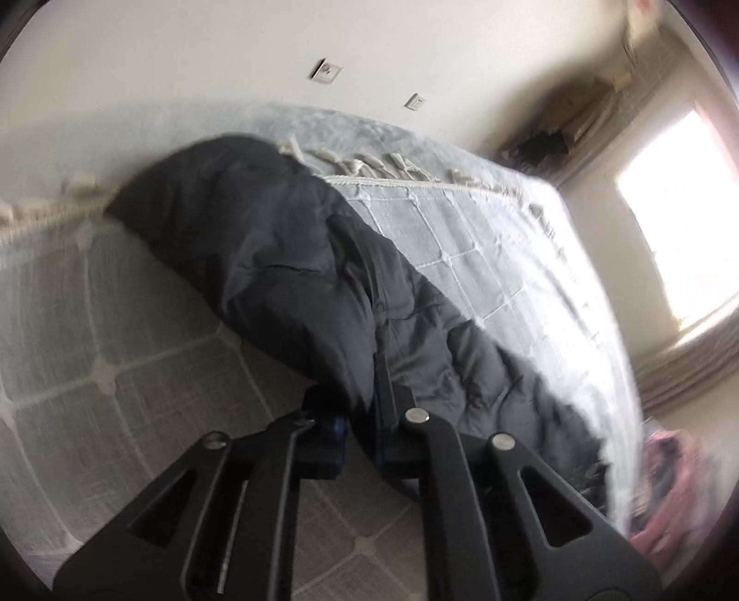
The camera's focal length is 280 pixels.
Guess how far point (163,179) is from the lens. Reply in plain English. It's 4.4 in away.
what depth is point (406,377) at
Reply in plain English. Approximately 5.8 in.
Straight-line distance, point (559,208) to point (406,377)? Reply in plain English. I'd say 45.1 in.
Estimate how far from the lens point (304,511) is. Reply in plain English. Looks like 4.3 in.
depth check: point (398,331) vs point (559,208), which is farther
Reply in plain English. Point (559,208).
